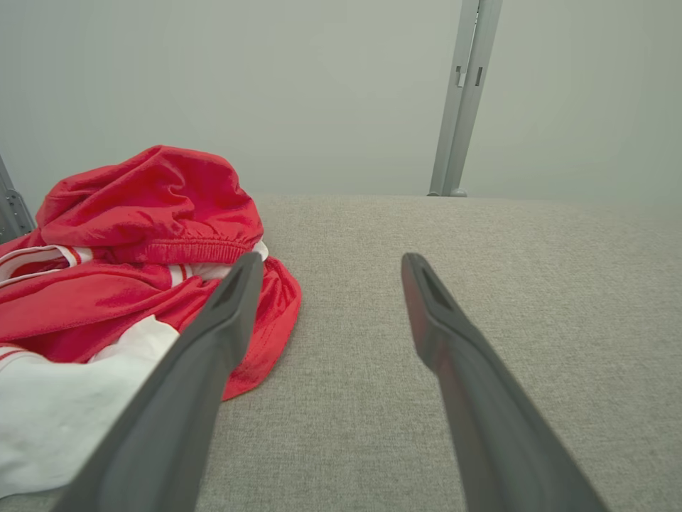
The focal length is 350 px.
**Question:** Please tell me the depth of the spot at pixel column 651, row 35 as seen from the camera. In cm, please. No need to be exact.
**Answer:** 65 centimeters

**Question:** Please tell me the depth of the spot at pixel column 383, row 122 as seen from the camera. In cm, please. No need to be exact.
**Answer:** 72 centimeters

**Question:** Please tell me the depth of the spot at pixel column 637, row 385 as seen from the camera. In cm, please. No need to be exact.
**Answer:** 23 centimeters

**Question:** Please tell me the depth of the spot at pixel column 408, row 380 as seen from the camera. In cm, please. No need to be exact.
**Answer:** 22 centimeters

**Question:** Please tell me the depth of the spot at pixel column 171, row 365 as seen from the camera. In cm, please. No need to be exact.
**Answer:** 7 centimeters

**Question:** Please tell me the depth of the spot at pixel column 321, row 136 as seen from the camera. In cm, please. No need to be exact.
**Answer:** 73 centimeters

